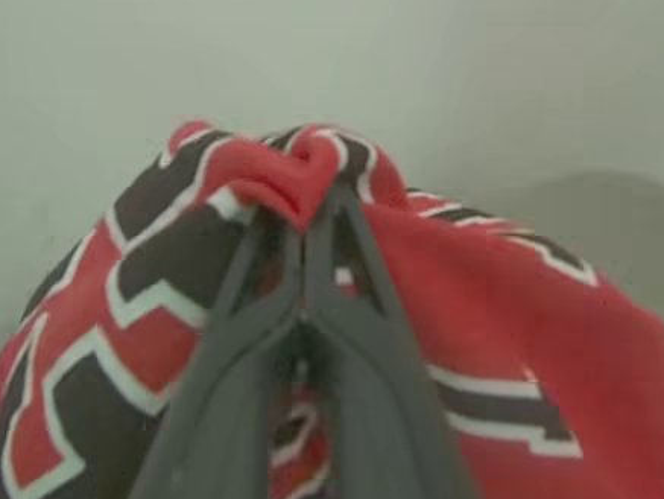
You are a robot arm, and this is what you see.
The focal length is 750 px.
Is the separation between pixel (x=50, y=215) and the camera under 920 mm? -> yep
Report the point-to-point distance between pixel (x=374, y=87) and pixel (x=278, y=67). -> 96 mm
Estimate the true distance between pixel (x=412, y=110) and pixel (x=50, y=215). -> 306 mm
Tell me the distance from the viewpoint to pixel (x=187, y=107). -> 474 mm
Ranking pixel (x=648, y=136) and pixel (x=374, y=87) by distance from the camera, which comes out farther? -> pixel (x=648, y=136)
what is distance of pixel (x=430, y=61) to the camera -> 593 mm
